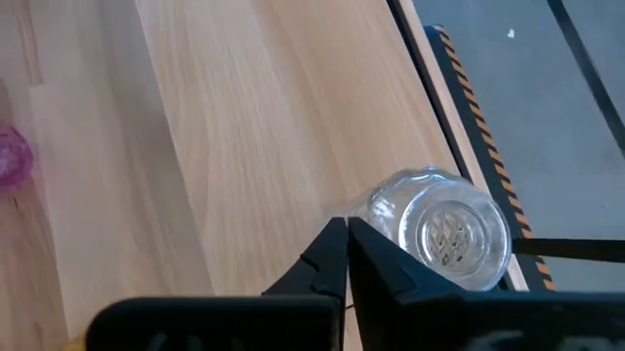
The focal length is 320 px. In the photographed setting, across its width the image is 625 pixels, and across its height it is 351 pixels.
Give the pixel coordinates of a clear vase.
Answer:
(441,227)

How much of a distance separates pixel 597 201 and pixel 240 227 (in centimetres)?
155.7

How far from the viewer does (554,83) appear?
135.2 cm

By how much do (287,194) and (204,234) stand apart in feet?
0.204

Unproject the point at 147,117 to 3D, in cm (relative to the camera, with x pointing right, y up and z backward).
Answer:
(-14.7, 5.0, -27.1)

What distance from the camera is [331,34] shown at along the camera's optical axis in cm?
25.5

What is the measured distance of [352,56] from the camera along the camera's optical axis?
0.253 meters

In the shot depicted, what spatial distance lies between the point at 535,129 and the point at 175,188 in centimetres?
146.1

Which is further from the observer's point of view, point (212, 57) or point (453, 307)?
point (212, 57)

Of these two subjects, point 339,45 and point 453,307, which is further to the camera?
point 339,45

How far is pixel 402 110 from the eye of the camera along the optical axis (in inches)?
9.70

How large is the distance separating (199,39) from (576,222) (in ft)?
4.918

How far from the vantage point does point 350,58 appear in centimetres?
25.2

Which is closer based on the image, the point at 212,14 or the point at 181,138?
the point at 181,138

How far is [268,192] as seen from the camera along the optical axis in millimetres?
224

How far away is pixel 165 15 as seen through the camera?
9.60 inches

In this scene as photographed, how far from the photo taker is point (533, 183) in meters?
1.240

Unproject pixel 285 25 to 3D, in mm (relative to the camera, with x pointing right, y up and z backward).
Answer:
(-27, 120, -253)
